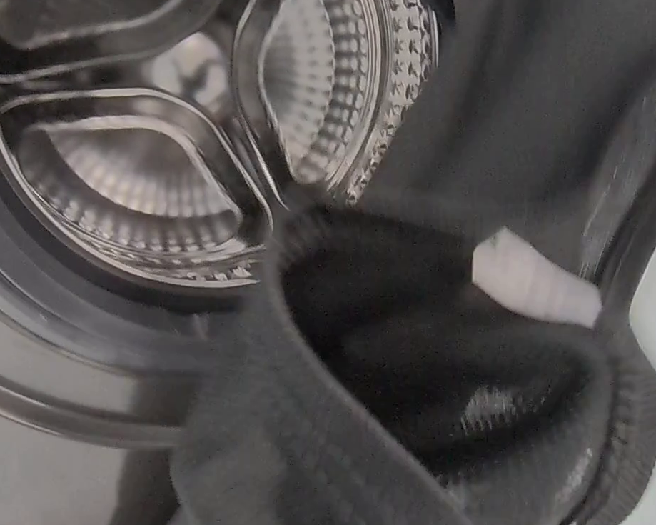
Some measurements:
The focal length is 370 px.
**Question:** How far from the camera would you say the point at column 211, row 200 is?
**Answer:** Around 466 mm.

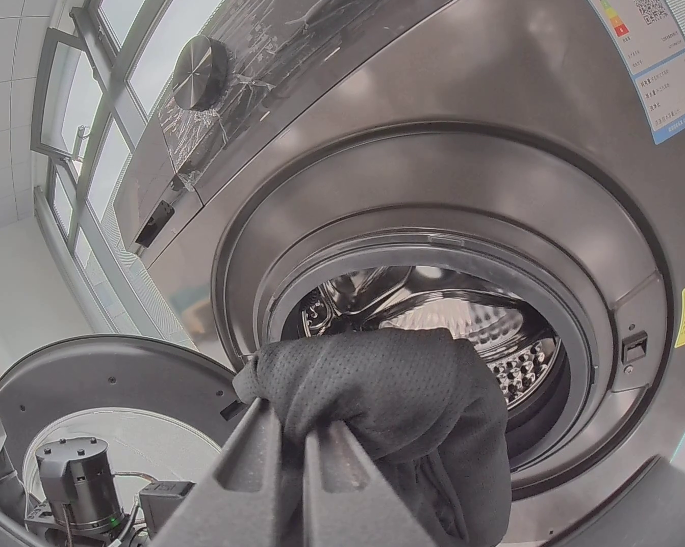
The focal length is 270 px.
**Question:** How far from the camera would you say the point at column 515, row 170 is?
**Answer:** Around 132 mm.

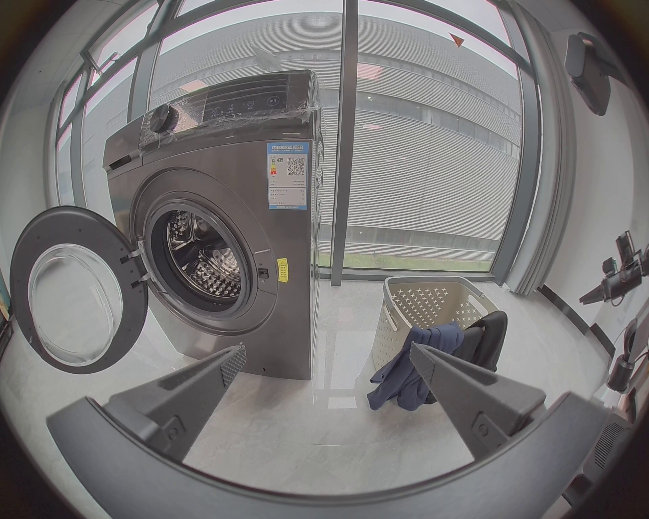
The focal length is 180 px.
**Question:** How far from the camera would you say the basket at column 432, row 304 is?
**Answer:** Around 639 mm.

